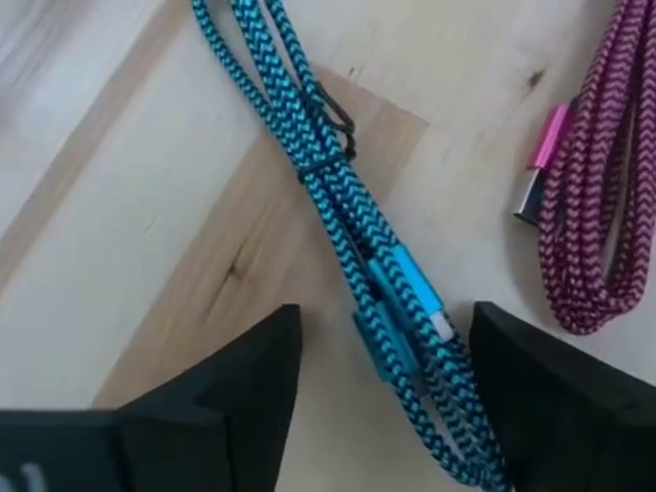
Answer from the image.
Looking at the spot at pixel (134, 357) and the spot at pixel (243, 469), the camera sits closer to the spot at pixel (243, 469).
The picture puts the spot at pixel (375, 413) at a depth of 95mm.
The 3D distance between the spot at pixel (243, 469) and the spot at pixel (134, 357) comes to 44mm.
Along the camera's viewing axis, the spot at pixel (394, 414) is 95mm out.
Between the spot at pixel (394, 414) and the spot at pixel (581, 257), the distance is 51mm.
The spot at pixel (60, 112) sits 100mm from the camera.
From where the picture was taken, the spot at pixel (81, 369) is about 97mm away.
